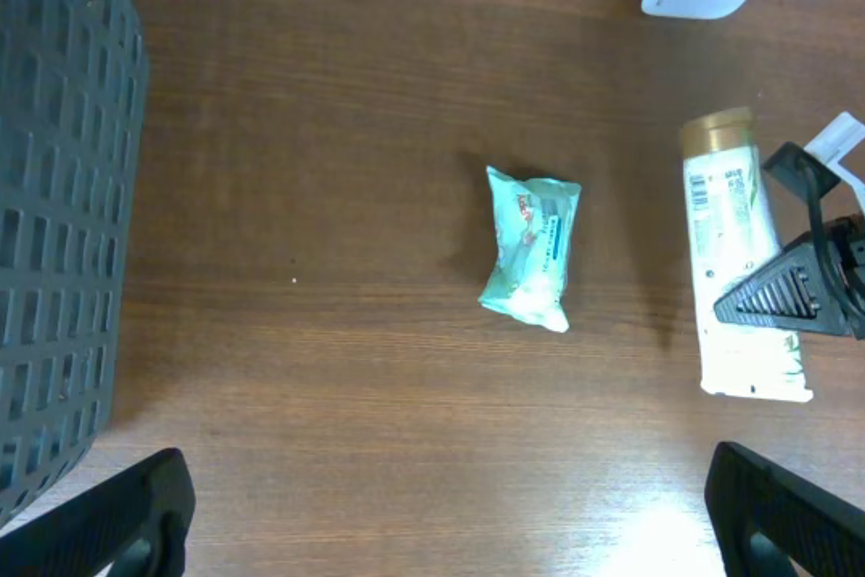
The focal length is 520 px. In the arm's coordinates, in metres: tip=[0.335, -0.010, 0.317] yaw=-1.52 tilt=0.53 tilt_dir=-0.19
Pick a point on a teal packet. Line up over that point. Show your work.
Teal packet: pixel (536, 203)
Where the gripper would land: (398, 355)
Gap right in the image: about 0.102 m
Gap up in the image: about 0.118 m
Image right, in the arm's axes = (cos(yaw), sin(yaw)) = (cos(-1.52), sin(-1.52)) = (0.051, -0.999)
Image up, in the arm's axes = (-sin(yaw), cos(yaw)) = (0.999, 0.051)
Move = gap right * image right + gap up * image up = 0.102 * (0.051, -0.999) + 0.118 * (0.999, 0.051) = (0.123, -0.096) m
Goal = tip + move = (0.335, -0.010) + (0.123, -0.096) = (0.458, -0.106) m
Length of the move = sqrt(0.123^2 + (-0.096)^2) = 0.156 m
Lined up to begin with (within 0.02 m)? 0.156 >= 0.02, so no
